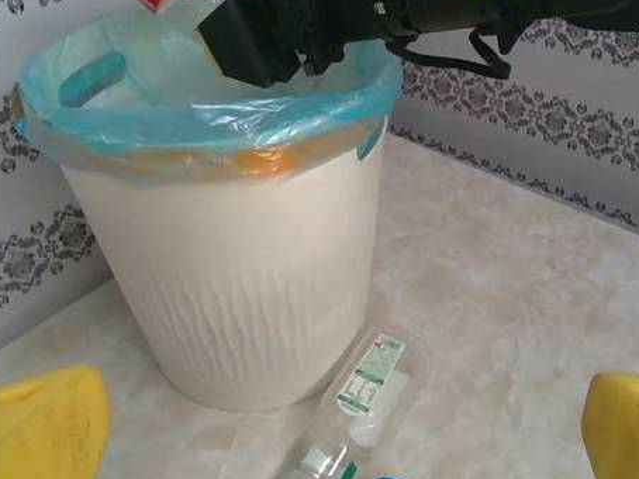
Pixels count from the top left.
Is the white-and-green labelled bottle seen at (365, 393) to the gripper's left or to its right? Tell me briefly. -> Easy: right.
How far ahead along the tool axis is the white-and-green labelled bottle seen at (365, 393) from the TCP? (Unit: inches) Tell me briefly. -> The white-and-green labelled bottle seen at (365, 393): 10.3 inches.
Give the depth of the bin seen at (231, 276) relative to the camera. (Unit: inches) Answer in a sentence. -> The camera is 14.8 inches from the bin seen at (231, 276).
